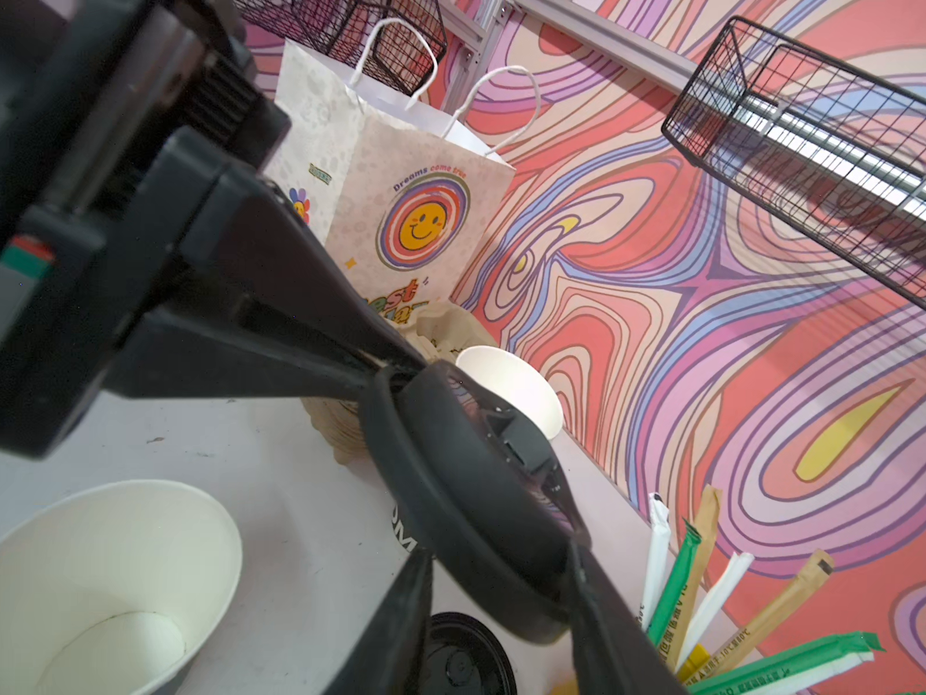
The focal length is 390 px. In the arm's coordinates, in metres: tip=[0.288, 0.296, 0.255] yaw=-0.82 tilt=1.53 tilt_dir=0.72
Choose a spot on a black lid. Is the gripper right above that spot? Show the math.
Black lid: pixel (458, 456)
Where the gripper would land: (498, 568)
Gap right in the picture ≈ -0.021 m
Gap up in the picture ≈ 0.008 m
Picture right, in the arm's axes = (cos(yaw), sin(yaw)) = (cos(-0.82), sin(-0.82)) = (0.682, -0.731)
Picture up, in the arm's axes = (-sin(yaw), cos(yaw)) = (0.731, 0.682)
Move = gap right * picture right + gap up * picture up = -0.021 * (0.682, -0.731) + 0.008 * (0.731, 0.682) = (-0.008, 0.021) m
Goal = tip + move = (0.288, 0.296) + (-0.008, 0.021) = (0.280, 0.317) m
Length of the move = sqrt((-0.008)^2 + 0.021^2) = 0.022 m
Lined up (within 0.02 m)? 0.022 >= 0.02, so no
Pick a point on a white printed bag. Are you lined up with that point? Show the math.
White printed bag: pixel (393, 198)
Where the gripper would land: (498, 568)
Gap right in the picture ≈ -0.098 m
Gap up in the picture ≈ 0.321 m
Picture right, in the arm's axes = (cos(yaw), sin(yaw)) = (cos(-0.82), sin(-0.82)) = (0.682, -0.731)
Picture up, in the arm's axes = (-sin(yaw), cos(yaw)) = (0.731, 0.682)
Move = gap right * picture right + gap up * picture up = -0.098 * (0.682, -0.731) + 0.321 * (0.731, 0.682) = (0.168, 0.291) m
Goal = tip + move = (0.288, 0.296) + (0.168, 0.291) = (0.456, 0.587) m
Length of the move = sqrt(0.168^2 + 0.291^2) = 0.336 m
Lined up (within 0.02 m)? 0.336 >= 0.02, so no
